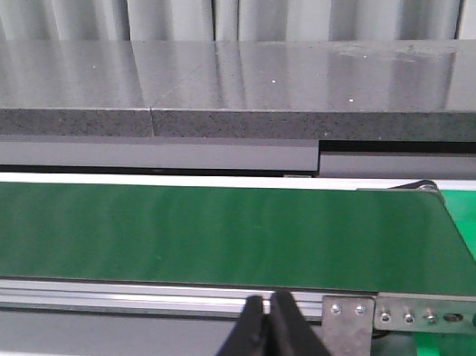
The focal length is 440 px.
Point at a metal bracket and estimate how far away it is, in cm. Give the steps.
Position in the image: (347, 315)
Endpoints: (323, 335), (371, 335)
Size in pixels = 371 - 323 = 48 px
Actual size ~ 3.2 cm
Distance from the camera = focal length * actual size / size in pixels = 440 * 3.2 / 48 = 29.3 cm
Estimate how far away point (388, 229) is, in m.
0.364
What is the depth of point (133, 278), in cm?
31.2
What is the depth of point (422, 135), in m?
0.572
